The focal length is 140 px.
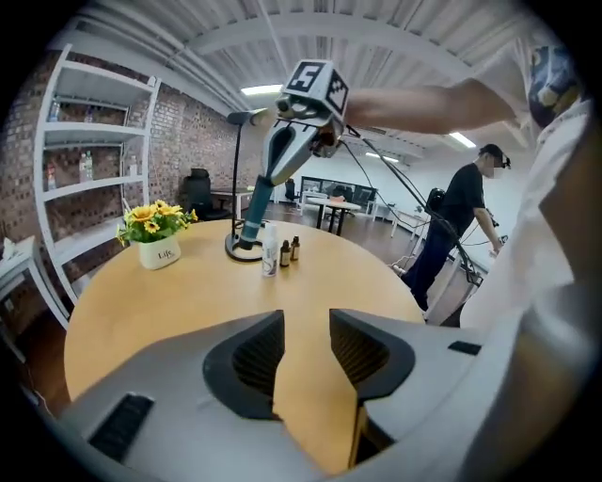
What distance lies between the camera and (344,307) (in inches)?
11.67

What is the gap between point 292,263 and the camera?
1.472 feet

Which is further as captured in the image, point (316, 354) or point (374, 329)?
point (316, 354)

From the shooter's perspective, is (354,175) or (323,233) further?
(354,175)

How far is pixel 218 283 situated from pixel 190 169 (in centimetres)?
276.4

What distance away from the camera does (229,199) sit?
2410mm

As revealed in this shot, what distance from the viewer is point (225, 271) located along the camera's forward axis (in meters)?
0.35

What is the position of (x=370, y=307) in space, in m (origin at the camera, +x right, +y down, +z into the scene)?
(0.157, 0.169, 0.299)

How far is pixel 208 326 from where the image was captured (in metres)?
0.20

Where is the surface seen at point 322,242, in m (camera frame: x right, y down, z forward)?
(0.083, 0.027, 0.649)

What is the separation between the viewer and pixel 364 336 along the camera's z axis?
6.8 centimetres

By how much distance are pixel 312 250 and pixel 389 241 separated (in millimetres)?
3640

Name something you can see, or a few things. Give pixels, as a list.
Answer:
- flower pot (157,252)
- round table (142,312)

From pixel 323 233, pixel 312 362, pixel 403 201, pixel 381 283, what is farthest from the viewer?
pixel 403 201

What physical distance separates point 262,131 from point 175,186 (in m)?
2.44

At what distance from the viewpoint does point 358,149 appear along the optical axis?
14.929ft

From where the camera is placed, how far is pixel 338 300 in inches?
12.40

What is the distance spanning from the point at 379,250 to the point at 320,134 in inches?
120.02
